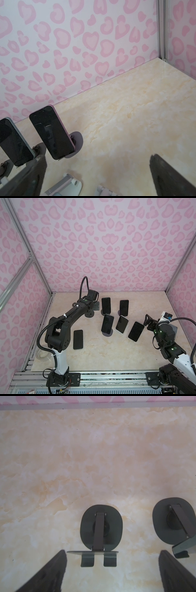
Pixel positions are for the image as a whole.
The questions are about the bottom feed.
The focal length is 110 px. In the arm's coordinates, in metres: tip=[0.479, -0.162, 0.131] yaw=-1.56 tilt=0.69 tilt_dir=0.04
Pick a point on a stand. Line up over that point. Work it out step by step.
Stand: pixel (101, 528)
Going straight down, the gripper lands at: (112, 537)
Error right in the picture ≈ -0.019 m
Error up in the picture ≈ 0.017 m
Picture right, in the arm's axes = (cos(yaw), sin(yaw)) = (cos(-1.56), sin(-1.56)) = (0.011, -1.000)
Picture up, in the arm's axes = (-sin(yaw), cos(yaw)) = (1.000, 0.011)
Move = error right × picture right + error up × picture up = -0.019 × (0.011, -1.000) + 0.017 × (1.000, 0.011) = (0.017, 0.019) m
New position = tip + move = (0.479, -0.162) + (0.017, 0.019) = (0.496, -0.143) m
Length of the move = √(0.017² + 0.019²) = 0.025 m
Lined up before the move (within 0.02 m)? 0.025 ≥ 0.02, so no
